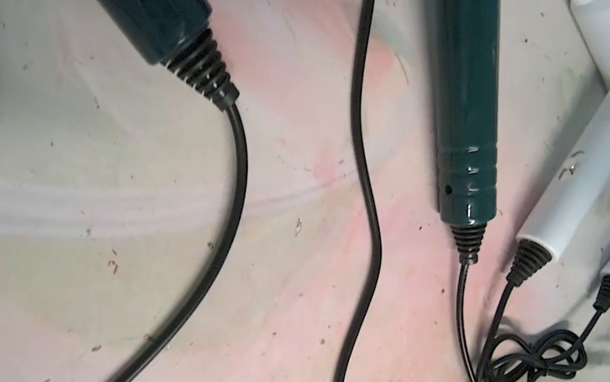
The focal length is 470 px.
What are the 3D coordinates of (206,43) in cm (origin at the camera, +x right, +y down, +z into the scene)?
(-3.6, -5.0, 19.5)

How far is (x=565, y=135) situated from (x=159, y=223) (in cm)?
30.0

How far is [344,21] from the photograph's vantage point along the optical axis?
254mm

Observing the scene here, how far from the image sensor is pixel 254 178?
0.761 ft

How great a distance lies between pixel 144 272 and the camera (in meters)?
0.208

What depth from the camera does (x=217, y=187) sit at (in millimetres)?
223

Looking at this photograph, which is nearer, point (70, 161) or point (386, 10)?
point (70, 161)

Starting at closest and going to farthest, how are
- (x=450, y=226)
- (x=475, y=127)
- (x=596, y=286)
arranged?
(x=475, y=127)
(x=450, y=226)
(x=596, y=286)

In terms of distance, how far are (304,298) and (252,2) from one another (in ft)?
0.439

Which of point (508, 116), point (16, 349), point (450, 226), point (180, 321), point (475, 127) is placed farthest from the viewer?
point (508, 116)

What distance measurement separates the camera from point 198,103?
0.219m

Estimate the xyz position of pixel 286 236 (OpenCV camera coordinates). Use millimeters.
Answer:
(-9, 24, 240)

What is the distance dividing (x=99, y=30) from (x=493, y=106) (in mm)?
190

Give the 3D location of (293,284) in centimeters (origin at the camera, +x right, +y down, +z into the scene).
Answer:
(-0.6, 4.7, 24.2)

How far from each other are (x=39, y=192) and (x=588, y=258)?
1.292 feet

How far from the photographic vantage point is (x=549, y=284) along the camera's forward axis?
1.152ft

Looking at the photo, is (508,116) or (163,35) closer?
(163,35)

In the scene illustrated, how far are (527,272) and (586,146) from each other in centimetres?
9.3

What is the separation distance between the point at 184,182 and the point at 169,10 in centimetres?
6.4

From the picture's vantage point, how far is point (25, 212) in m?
0.188

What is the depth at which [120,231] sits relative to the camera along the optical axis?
0.668ft

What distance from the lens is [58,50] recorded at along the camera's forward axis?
195mm

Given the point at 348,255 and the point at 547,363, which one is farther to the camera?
the point at 547,363
